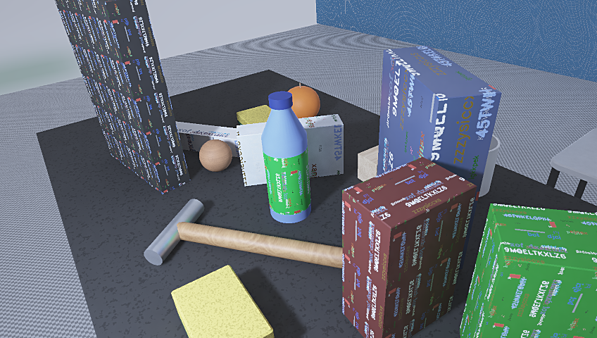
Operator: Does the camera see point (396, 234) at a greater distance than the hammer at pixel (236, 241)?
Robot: no
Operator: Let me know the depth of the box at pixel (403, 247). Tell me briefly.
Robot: Approximately 0.312 m.
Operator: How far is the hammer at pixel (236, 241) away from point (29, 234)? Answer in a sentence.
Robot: That's roughly 1.962 m.
